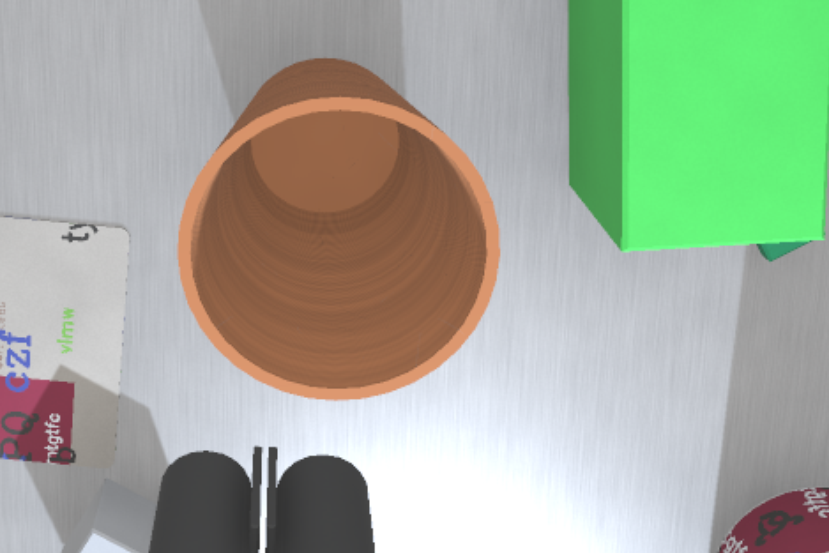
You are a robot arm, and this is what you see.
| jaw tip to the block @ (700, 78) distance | 185 mm |
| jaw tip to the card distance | 234 mm |
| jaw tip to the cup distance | 190 mm |
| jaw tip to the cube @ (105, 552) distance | 225 mm |
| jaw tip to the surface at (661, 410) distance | 262 mm |
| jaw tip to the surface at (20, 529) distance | 267 mm |
